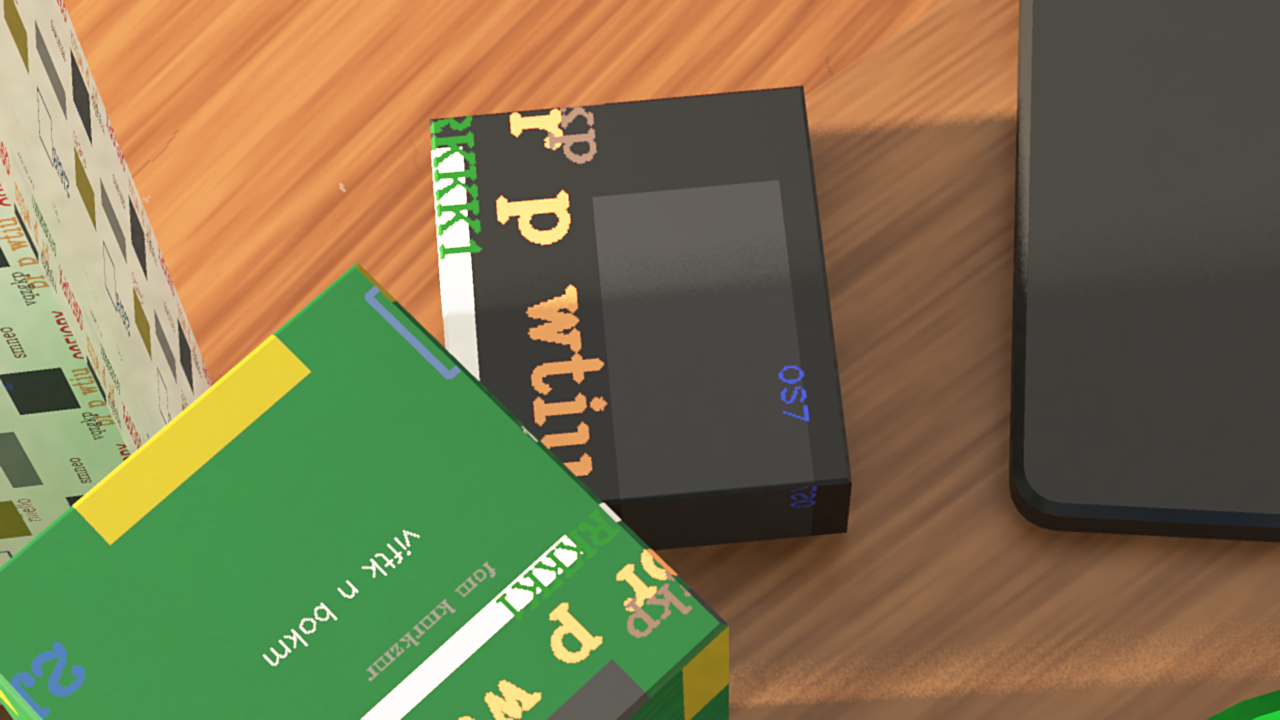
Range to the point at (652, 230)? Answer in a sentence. The depth is 602 millimeters.
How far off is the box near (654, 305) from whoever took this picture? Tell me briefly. Close to 596 millimeters.
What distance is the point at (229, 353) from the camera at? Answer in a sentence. It's 626 millimeters away.
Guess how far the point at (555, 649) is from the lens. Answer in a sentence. Its depth is about 384 millimeters.
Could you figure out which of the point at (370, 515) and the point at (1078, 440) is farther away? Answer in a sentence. The point at (1078, 440) sits farther back.
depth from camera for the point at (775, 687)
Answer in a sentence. It's 597 millimeters away.
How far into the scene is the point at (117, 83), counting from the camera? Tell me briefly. Roughly 650 millimeters from the viewpoint.
